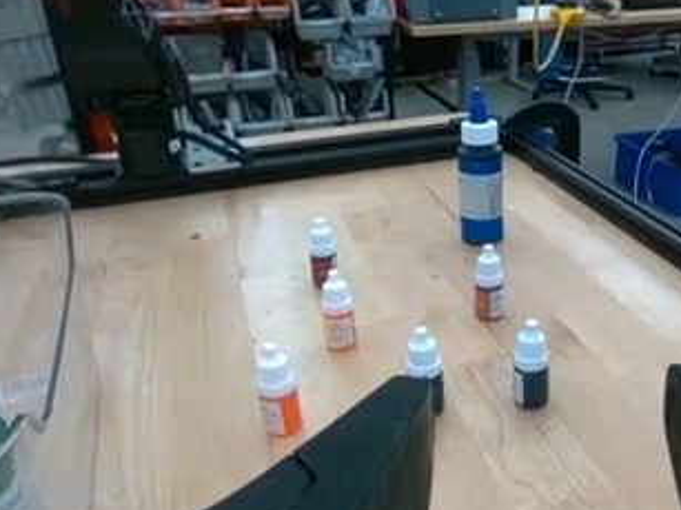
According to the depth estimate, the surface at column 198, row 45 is 2.65 m from the camera.
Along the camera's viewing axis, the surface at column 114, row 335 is 0.50 m out.
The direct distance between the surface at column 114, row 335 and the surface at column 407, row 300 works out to 0.19 m.
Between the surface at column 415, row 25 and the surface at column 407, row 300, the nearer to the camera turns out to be the surface at column 407, row 300.
